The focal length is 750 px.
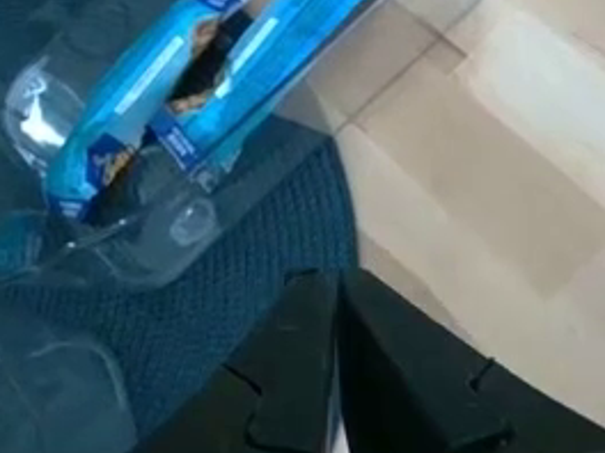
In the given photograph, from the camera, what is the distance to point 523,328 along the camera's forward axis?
0.298 meters

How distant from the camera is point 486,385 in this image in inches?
2.87

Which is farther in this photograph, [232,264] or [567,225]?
[232,264]

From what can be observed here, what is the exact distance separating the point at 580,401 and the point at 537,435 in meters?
0.243

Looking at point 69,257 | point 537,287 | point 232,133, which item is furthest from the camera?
point 69,257

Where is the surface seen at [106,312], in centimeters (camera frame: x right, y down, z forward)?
(-9.0, 3.9, 34.1)

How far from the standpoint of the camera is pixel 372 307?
9.2 centimetres

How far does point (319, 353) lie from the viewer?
3.08 inches

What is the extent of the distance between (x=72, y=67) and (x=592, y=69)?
0.251 m

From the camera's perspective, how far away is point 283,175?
33.4 centimetres

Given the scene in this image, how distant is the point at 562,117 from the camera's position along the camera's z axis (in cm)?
31.2

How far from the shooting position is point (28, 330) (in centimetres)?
35.0

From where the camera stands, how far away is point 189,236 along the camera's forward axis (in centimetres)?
33.9

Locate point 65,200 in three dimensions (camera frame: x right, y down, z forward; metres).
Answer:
(-0.107, -0.012, 0.331)

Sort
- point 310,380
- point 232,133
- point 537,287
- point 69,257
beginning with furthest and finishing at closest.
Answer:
point 69,257 > point 232,133 > point 537,287 > point 310,380

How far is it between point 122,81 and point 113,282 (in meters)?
0.093

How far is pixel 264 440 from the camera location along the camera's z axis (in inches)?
2.42

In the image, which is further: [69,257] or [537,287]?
[69,257]

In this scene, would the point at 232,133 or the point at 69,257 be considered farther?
the point at 69,257

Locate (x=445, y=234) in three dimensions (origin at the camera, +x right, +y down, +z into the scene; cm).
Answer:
(5.9, 0.3, 31.4)

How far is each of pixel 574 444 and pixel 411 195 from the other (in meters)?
0.262

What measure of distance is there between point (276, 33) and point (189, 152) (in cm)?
6.4

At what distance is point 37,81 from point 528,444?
1.211 feet
